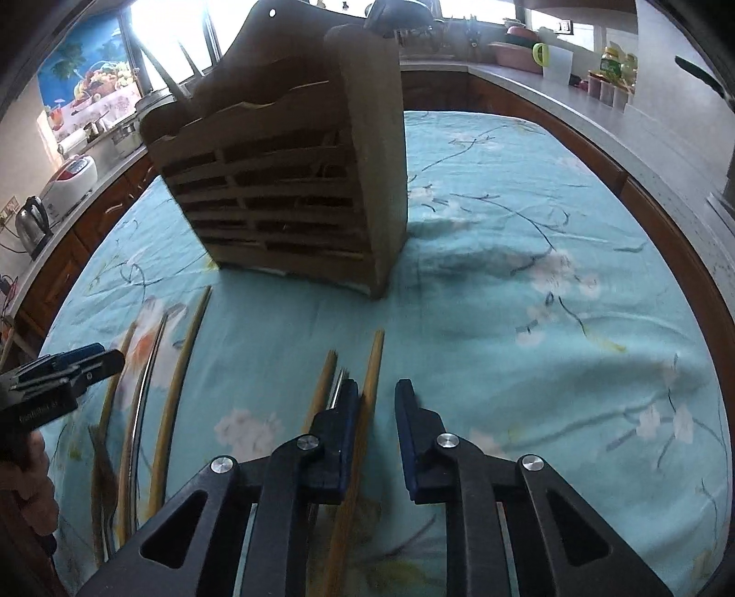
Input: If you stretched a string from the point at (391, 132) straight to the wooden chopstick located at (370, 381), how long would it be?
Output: About 0.120 metres.
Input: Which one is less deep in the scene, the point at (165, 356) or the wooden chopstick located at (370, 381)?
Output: The wooden chopstick located at (370, 381).
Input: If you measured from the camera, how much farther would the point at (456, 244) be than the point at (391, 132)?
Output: About 0.058 metres.
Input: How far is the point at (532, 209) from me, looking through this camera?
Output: About 0.194 metres.
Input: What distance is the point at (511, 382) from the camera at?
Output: About 0.119 metres.
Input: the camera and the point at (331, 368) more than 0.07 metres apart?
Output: Yes.
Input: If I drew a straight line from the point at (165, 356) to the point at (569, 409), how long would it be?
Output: About 0.239 metres.
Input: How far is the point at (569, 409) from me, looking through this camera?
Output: About 0.105 metres.
